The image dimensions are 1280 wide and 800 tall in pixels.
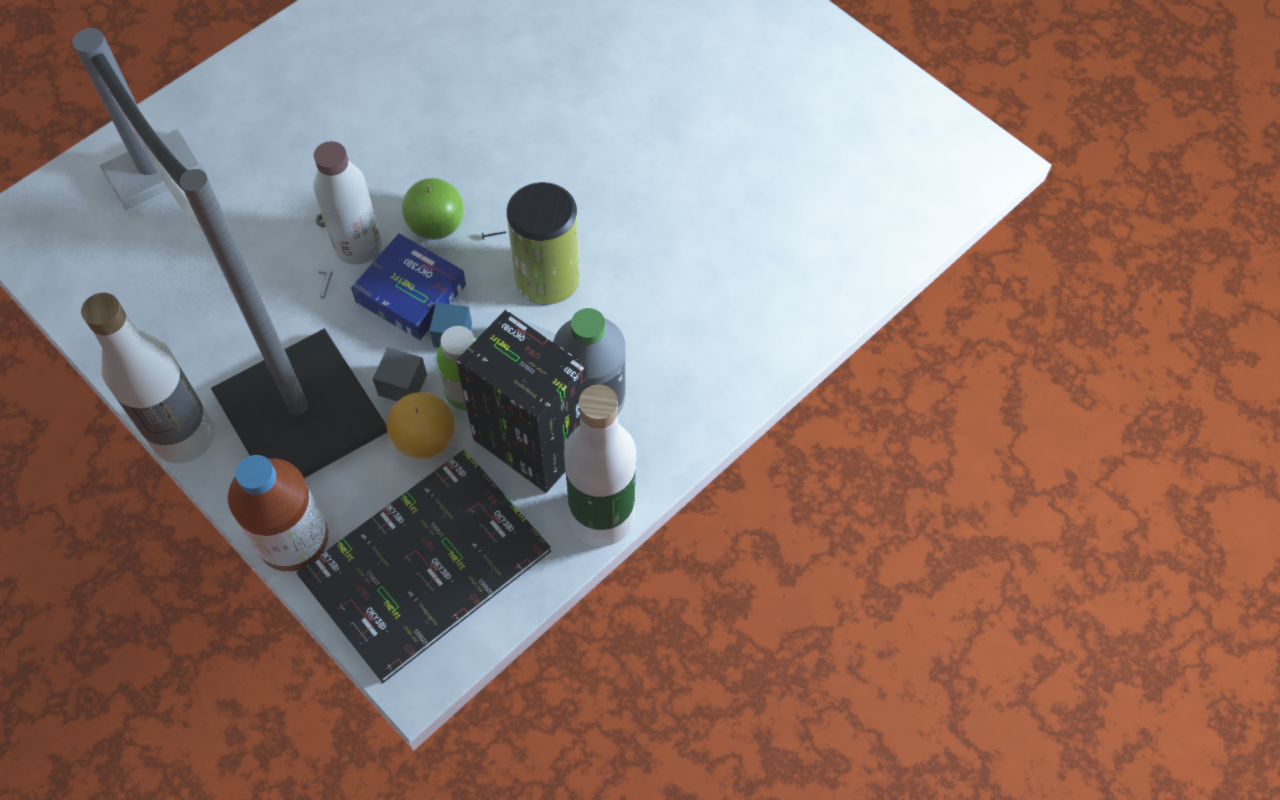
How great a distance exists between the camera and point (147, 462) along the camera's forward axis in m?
2.076

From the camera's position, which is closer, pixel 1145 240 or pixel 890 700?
pixel 890 700

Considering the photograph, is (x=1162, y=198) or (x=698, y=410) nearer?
(x=698, y=410)

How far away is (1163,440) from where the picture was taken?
211.4 centimetres

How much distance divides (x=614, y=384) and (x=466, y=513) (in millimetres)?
180

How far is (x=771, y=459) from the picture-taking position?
6.860ft

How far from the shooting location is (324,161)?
1261 mm

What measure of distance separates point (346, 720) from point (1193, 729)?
1.181 m

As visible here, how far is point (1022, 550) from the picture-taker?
202.8 cm

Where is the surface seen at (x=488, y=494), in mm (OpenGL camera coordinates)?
(-140, -87, -1260)

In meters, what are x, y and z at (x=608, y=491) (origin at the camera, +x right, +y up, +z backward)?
(-0.026, -0.076, -1.140)

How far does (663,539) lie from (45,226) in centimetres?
97.8

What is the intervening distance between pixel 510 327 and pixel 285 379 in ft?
0.720

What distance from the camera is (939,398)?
2143 millimetres

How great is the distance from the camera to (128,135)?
1357mm

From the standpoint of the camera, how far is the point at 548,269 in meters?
1.306

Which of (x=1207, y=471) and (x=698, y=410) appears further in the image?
(x=1207, y=471)
